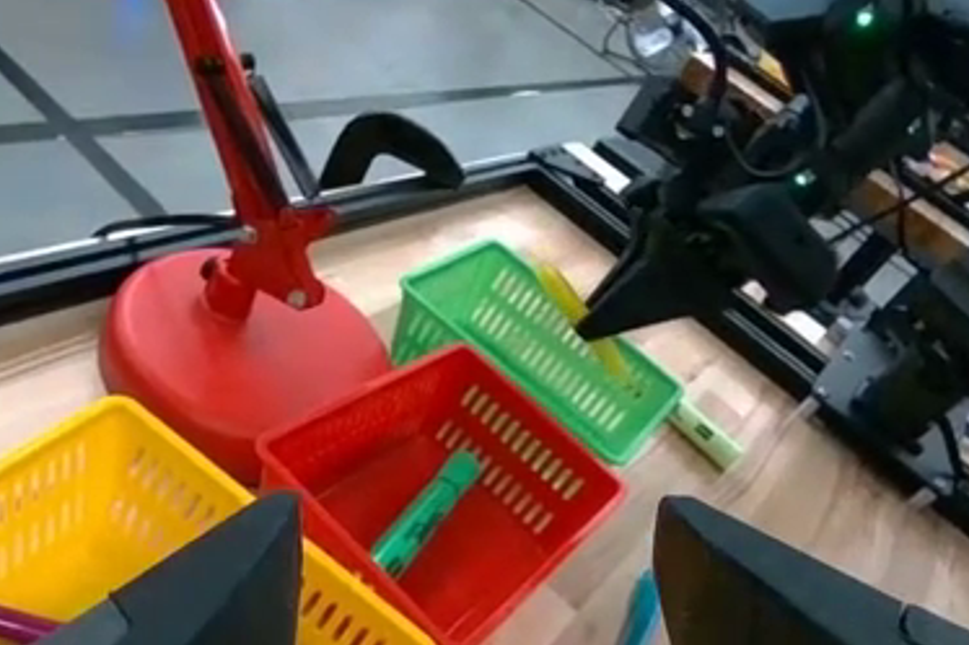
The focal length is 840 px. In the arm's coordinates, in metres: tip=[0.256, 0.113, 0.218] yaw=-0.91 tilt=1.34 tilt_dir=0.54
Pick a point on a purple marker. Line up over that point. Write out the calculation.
Purple marker: at (9, 620)
Where the gripper would land: below the picture
Offset right in the picture: about -0.071 m
Offset up in the picture: about 0.106 m
Picture right, in the arm's axes = (cos(yaw), sin(yaw)) = (cos(-0.91), sin(-0.91)) = (0.614, -0.790)
Picture up, in the arm's axes = (-sin(yaw), cos(yaw)) = (0.790, 0.614)
Move = offset right * picture right + offset up * picture up = -0.071 * (0.614, -0.790) + 0.106 * (0.790, 0.614) = (0.040, 0.121) m
Target = tip + move = (0.256, 0.113) + (0.040, 0.121) = (0.296, 0.234) m
Length of the move = sqrt(0.040^2 + 0.121^2) = 0.127 m
Lined up to begin with (within 0.02 m)? 0.127 >= 0.02, so no
